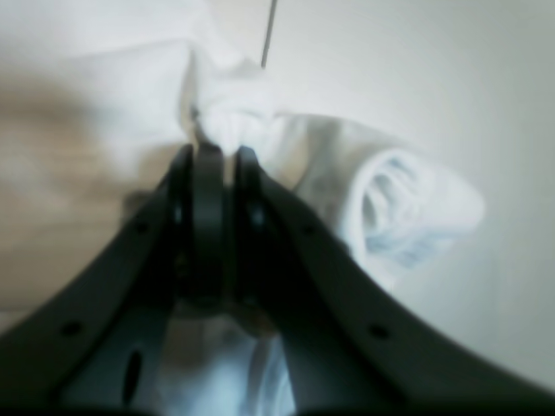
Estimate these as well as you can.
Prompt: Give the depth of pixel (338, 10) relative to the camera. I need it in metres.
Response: about 0.130 metres

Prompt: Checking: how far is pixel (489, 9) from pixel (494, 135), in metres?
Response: about 0.046 metres

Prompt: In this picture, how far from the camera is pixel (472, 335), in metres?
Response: about 0.162 metres

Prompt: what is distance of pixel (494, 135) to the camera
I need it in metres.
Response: about 0.150 metres

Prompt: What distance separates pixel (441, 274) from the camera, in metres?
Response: about 0.157 metres

